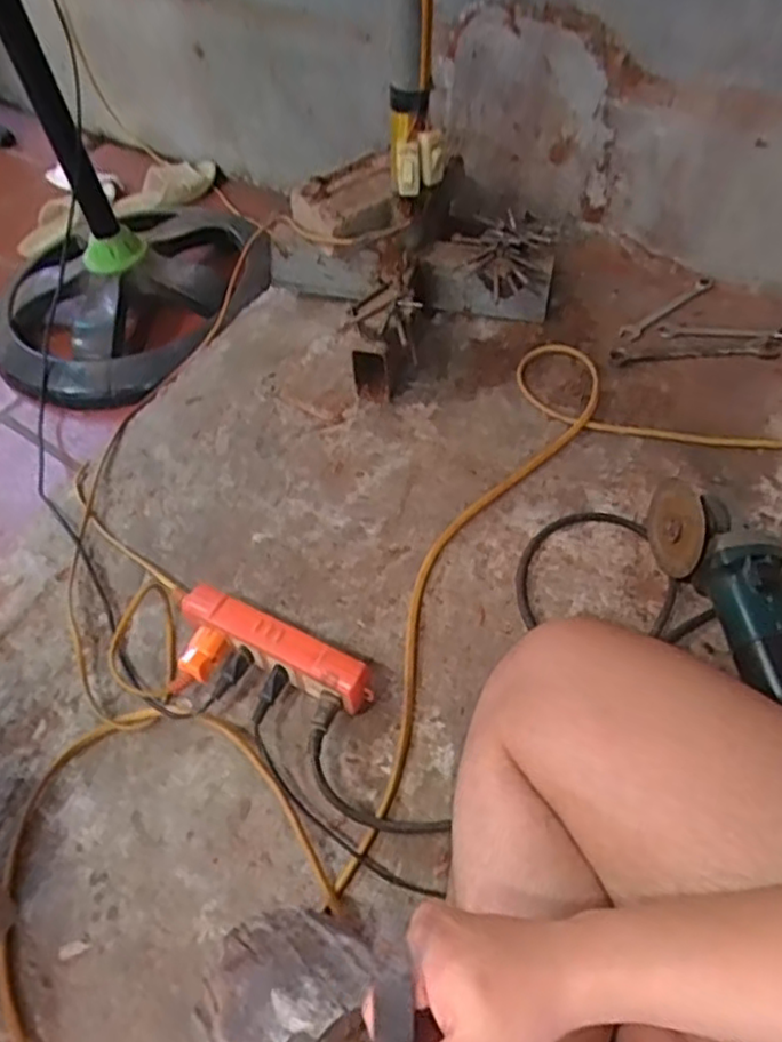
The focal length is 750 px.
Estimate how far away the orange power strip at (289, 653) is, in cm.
71.5
